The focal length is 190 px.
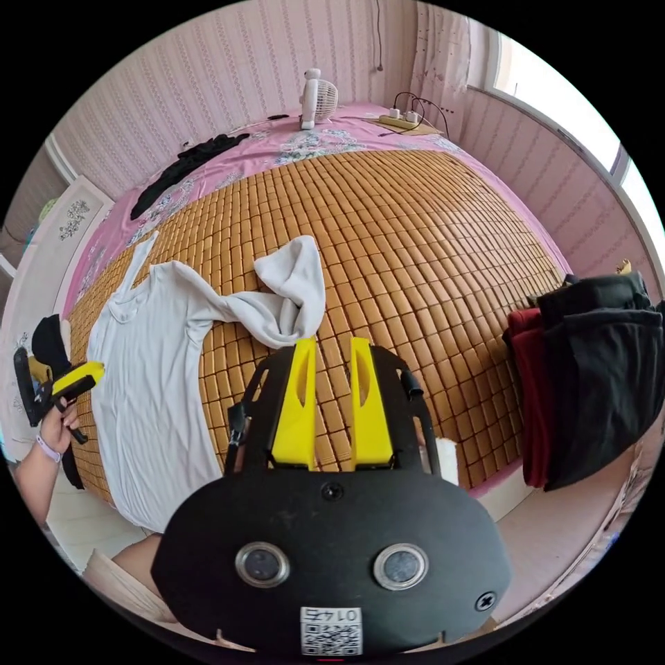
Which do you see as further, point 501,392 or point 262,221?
point 262,221

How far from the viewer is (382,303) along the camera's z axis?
298 mm

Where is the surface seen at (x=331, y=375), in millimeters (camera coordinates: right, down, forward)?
(-3, 51, 273)

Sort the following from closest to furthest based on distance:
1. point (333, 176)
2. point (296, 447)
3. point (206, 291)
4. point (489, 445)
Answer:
point (296, 447) < point (489, 445) < point (206, 291) < point (333, 176)

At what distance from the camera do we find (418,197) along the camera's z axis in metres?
0.37

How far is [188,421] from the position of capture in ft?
0.87

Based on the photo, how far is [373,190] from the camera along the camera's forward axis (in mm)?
385

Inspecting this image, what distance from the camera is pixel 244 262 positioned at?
13.64 inches

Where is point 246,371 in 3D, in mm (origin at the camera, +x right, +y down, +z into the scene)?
(-134, 50, 282)

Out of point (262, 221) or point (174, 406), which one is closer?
point (174, 406)

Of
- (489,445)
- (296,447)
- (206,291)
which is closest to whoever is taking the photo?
(296,447)

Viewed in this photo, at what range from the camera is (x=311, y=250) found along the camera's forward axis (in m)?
0.31

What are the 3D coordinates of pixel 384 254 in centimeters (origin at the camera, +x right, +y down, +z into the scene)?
(9.3, -15.5, 32.8)

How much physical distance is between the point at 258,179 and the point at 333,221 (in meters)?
0.35

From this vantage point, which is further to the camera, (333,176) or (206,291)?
(333,176)

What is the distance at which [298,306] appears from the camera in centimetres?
29.8

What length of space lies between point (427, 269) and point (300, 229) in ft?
0.87

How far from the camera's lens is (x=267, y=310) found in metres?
0.30

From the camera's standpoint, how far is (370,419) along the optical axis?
0.228ft

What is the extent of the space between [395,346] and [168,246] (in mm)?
645

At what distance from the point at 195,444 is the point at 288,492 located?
33.5 cm

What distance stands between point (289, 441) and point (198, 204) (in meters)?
0.74

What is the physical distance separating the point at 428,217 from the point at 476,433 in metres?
0.43
